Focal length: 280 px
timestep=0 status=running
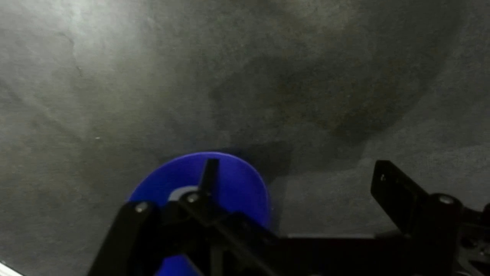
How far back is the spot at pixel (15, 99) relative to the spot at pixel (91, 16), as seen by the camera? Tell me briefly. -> Roughly 21 millimeters farther from the camera.
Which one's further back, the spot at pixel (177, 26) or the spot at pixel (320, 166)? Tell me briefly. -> It's the spot at pixel (320, 166).
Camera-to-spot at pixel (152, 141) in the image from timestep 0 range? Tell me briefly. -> It's about 175 millimeters away.
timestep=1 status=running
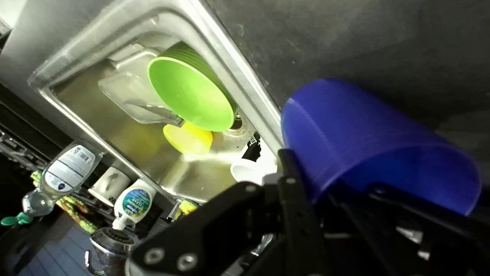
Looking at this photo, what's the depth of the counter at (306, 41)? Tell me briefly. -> 193 millimeters.
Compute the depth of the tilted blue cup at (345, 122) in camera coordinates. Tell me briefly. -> 138 millimeters or so.
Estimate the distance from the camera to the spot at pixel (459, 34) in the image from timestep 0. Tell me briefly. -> About 152 millimeters.
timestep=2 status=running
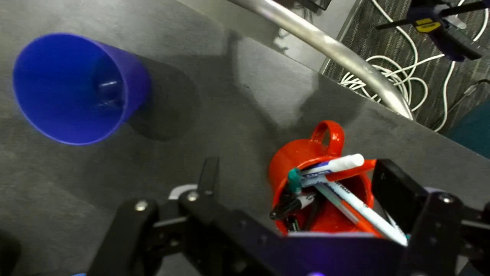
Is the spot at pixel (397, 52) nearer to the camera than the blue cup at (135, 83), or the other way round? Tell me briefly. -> The blue cup at (135, 83) is nearer.
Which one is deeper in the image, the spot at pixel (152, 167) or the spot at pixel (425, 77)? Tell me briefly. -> Looks like the spot at pixel (425, 77).
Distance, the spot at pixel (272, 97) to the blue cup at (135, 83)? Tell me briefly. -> Somewhere around 143 millimeters.
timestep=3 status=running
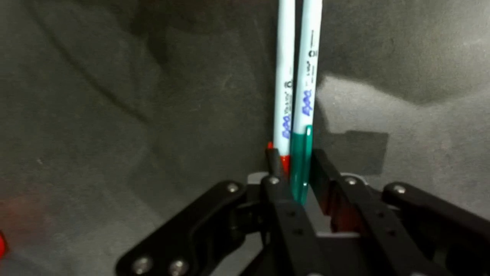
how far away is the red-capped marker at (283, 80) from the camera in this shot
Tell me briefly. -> Roughly 154 millimeters.
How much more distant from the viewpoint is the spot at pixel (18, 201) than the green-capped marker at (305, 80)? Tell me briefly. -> The gap is 75 millimeters.
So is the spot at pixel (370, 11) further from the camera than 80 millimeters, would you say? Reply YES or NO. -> YES
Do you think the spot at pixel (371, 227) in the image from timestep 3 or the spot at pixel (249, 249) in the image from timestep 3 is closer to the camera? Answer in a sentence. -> The spot at pixel (371, 227) in the image from timestep 3 is closer.
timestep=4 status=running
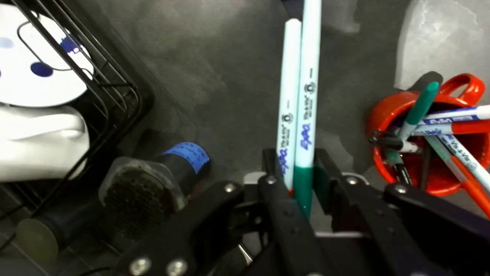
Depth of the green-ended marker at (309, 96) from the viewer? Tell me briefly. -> 154 millimeters, roughly.
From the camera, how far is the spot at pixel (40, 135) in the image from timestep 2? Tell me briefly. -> It's 303 millimeters away.
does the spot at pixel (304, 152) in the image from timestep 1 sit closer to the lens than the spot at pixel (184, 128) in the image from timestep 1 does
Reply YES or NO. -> YES
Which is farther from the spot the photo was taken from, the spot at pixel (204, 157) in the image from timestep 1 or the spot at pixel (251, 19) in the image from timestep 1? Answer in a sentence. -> That's the spot at pixel (204, 157) in the image from timestep 1.
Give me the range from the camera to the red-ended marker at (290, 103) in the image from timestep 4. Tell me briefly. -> That's 156 millimeters.
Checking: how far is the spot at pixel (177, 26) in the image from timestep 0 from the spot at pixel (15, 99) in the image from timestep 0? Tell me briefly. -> Looks like 99 millimeters.
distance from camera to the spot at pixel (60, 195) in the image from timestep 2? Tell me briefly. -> Around 323 millimeters.
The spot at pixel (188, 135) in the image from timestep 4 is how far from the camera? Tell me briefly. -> Somewhere near 391 millimeters.
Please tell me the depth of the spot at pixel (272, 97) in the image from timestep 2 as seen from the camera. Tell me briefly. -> Somewhere near 309 millimeters.
